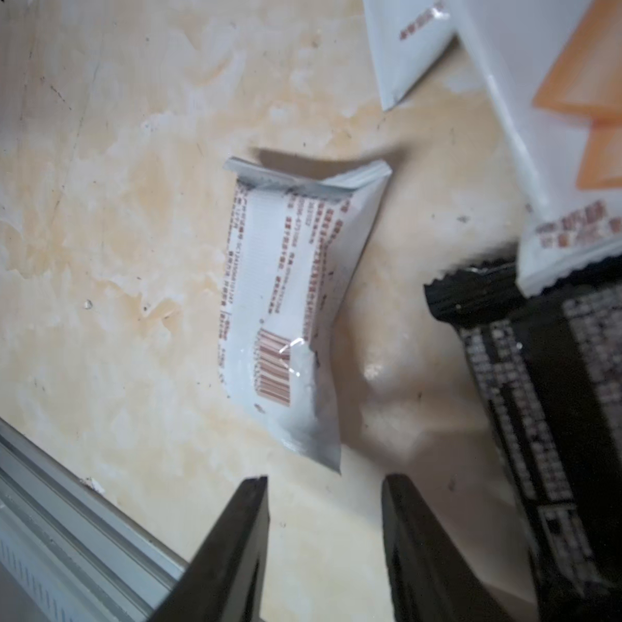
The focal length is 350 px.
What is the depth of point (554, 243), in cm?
6.7
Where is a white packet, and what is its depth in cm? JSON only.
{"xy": [412, 29], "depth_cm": 7.9}
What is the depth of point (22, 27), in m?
0.185
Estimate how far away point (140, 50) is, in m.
0.143
